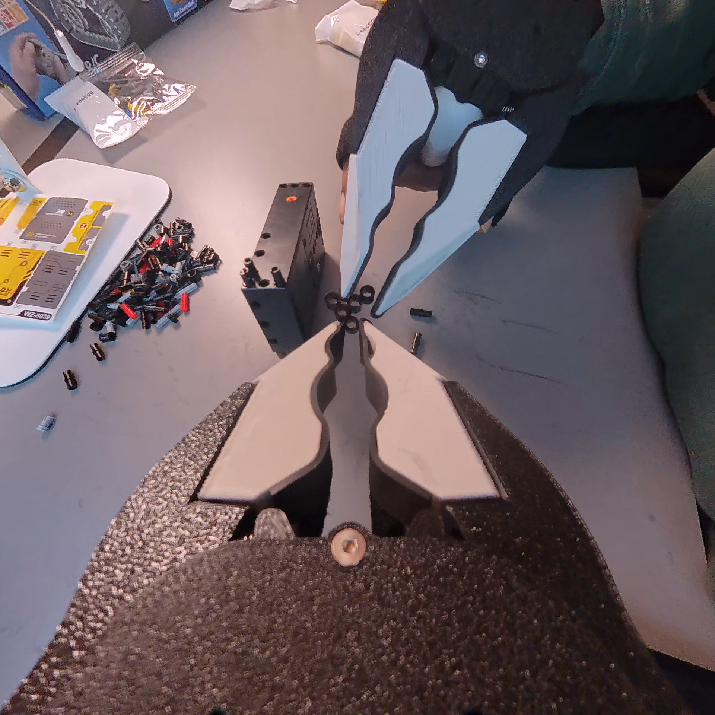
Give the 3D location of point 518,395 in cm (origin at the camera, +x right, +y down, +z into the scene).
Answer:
(10.6, 2.5, 19.6)

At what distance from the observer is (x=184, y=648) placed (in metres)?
0.04

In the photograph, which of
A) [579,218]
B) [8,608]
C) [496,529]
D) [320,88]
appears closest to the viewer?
[496,529]

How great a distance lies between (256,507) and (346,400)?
14.1cm

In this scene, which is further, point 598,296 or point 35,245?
point 35,245

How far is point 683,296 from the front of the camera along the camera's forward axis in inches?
7.28

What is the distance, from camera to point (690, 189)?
0.642ft

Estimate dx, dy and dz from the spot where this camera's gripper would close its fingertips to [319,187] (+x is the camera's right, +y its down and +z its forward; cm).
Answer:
(-3.6, -14.6, 13.0)

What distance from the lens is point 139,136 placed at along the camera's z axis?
33.2 cm

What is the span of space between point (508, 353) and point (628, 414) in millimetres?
78

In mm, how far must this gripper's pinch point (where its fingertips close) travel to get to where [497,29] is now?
135

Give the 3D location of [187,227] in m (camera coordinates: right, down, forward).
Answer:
(-0.154, -0.118, 0.272)

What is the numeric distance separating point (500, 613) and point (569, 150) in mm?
343

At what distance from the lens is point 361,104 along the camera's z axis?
13.0cm

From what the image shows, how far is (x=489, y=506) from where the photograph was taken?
6.3 centimetres

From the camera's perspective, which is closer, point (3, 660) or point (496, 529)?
point (496, 529)

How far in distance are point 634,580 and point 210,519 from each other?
21.4cm

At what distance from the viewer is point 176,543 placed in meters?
0.06

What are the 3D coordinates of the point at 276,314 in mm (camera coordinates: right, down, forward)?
(-45, -24, 168)

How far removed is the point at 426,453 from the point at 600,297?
226mm

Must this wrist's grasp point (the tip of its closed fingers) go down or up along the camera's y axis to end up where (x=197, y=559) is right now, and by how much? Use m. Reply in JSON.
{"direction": "down", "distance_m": 0.049}

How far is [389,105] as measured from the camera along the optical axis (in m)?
0.13

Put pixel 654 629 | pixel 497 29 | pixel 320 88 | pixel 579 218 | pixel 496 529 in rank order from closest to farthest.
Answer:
pixel 496 529 < pixel 497 29 < pixel 654 629 < pixel 579 218 < pixel 320 88

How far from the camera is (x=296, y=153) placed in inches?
11.94

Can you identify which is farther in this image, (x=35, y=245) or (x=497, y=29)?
(x=35, y=245)

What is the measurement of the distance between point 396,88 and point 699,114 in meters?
0.32

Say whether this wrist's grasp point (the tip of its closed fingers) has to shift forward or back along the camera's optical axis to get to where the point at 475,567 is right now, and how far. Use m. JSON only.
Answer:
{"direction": "back", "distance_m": 0.103}
